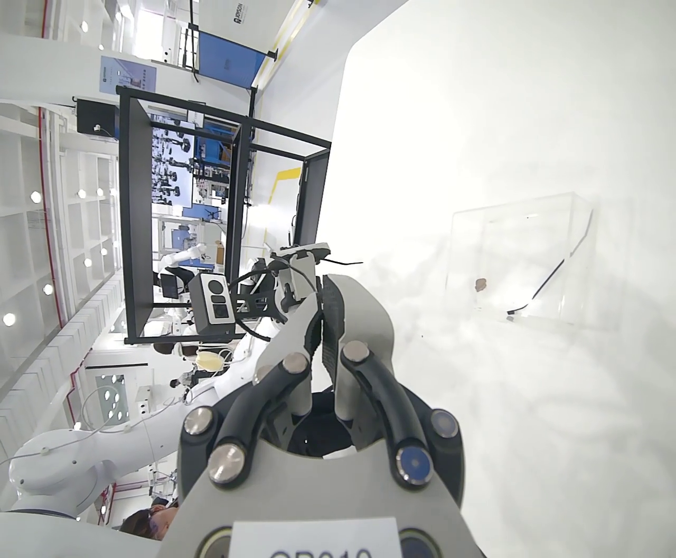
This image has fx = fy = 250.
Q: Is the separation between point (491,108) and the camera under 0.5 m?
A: yes
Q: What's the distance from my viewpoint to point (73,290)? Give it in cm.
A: 386.1
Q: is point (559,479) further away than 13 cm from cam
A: yes
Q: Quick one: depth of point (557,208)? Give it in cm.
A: 19.5
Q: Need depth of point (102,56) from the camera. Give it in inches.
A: 106.0
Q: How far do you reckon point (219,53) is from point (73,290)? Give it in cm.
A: 416.3
